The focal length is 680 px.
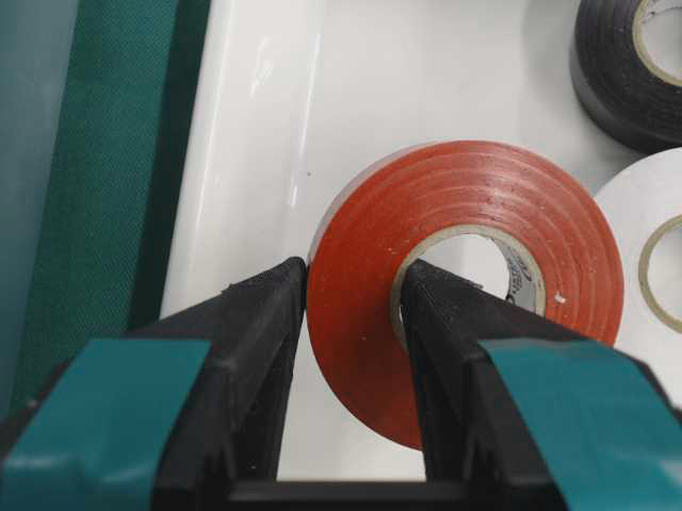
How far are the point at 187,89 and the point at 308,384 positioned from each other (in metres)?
0.118

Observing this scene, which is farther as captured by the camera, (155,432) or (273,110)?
(273,110)

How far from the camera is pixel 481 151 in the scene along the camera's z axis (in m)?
0.133

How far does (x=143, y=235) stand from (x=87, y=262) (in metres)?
0.024

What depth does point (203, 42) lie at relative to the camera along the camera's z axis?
25.4 centimetres

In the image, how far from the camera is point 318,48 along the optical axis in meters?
0.243

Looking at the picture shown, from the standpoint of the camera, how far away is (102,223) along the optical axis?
254 millimetres

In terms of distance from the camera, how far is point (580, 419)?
0.068m

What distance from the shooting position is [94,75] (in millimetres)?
261

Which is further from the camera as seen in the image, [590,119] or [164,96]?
[164,96]

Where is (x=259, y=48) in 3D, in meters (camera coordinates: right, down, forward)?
(-0.023, -0.066, 0.219)

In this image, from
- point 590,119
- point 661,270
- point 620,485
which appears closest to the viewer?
point 620,485

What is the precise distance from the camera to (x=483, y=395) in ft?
0.247

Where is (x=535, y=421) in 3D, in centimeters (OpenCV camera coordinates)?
(2.1, 1.8, 7.0)

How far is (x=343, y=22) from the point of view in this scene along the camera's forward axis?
0.241m

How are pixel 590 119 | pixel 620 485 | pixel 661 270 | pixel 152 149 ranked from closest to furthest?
pixel 620 485
pixel 661 270
pixel 590 119
pixel 152 149

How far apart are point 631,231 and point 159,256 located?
0.159m

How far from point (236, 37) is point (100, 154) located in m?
0.081

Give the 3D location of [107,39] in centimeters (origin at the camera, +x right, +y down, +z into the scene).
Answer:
(-8.7, -8.2, 26.1)

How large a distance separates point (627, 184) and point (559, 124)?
3.5cm

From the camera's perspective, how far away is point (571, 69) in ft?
0.714

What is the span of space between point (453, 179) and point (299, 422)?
126 millimetres

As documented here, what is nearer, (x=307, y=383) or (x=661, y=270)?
(x=661, y=270)
